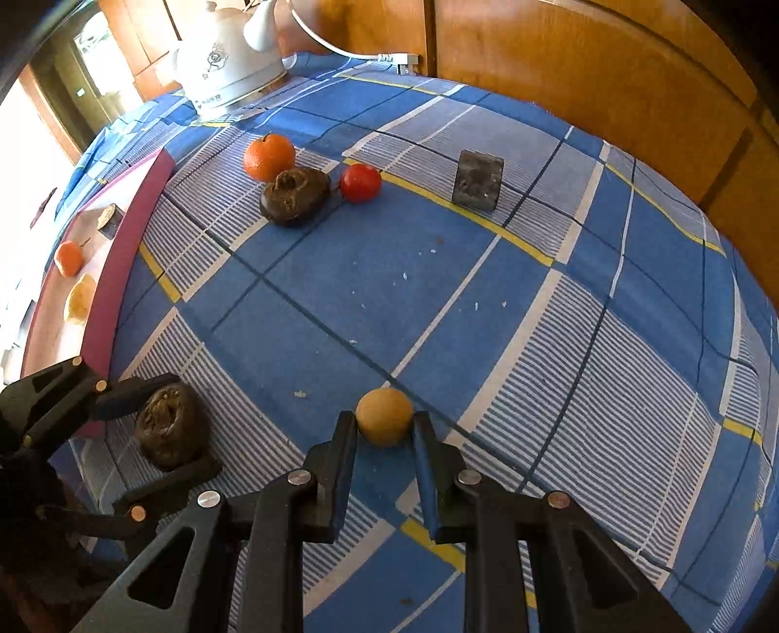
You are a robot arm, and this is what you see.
[request] If you swept your eyes down from the top edge of the picture, which of the small tan round fruit at 384,414 or the red fruit at 360,181 would you come to first?
[reply] the red fruit
[request] Moving straight at a fixed speed, which of the small tan round fruit at 384,414 or the red fruit at 360,181 would take the camera more seconds to touch?
[reply] the red fruit
[request] Suppose the image is a map with north at the top. Is the small tan round fruit at 384,414 north of the red fruit at 360,181?
[reply] no
[request] After exchanging the positions of the small tan round fruit at 384,414 and the red fruit at 360,181, would the camera see the red fruit at 360,181 as the nearer of the two?
[reply] yes
